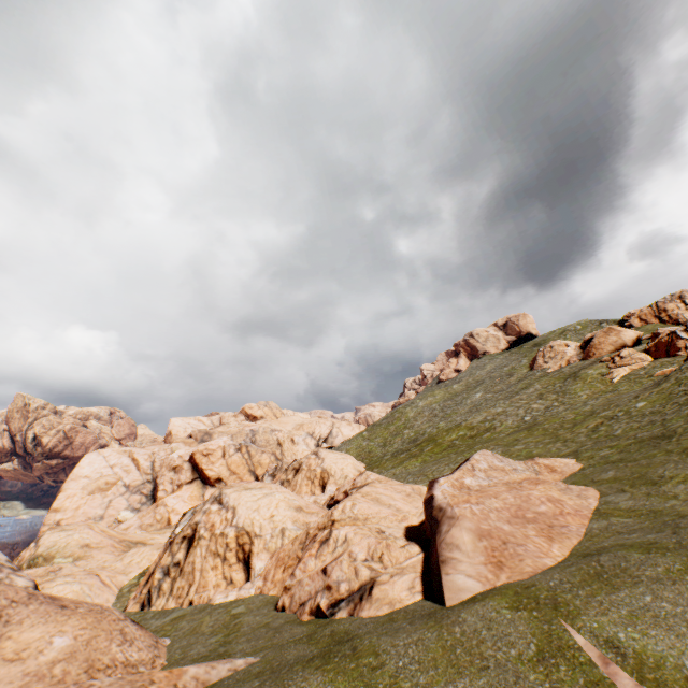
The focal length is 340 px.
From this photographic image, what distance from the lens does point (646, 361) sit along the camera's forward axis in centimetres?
5012

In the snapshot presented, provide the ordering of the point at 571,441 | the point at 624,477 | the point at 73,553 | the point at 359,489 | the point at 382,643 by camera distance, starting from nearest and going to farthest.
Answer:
the point at 382,643 < the point at 624,477 < the point at 359,489 < the point at 571,441 < the point at 73,553

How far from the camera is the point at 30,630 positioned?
10445 mm

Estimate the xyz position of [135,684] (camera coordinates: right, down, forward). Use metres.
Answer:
(-4.43, 7.24, 7.32)

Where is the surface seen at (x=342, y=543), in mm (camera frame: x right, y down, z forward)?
(-66, 8156, 14070)

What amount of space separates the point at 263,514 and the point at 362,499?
6850mm

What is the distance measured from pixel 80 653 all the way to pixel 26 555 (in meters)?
33.5

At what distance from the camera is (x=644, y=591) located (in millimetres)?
5523

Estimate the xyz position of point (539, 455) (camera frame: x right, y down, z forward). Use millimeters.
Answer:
(14995, 8551, 26438)

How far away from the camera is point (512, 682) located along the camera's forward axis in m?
4.65

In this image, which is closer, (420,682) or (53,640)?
(420,682)

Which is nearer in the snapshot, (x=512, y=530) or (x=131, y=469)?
(x=512, y=530)

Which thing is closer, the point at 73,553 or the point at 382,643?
the point at 382,643

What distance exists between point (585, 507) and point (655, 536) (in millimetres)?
4791

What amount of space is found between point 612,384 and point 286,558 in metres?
49.6

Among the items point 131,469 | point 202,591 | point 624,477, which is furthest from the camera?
point 131,469

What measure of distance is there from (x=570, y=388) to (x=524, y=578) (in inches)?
2100

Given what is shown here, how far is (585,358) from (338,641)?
7393 centimetres

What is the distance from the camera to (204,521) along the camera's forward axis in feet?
72.9

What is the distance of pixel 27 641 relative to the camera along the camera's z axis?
10.1 meters

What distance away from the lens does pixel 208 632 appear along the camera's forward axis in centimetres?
1362

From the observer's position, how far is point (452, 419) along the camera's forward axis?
6931 cm

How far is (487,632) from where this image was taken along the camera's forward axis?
5.63 metres
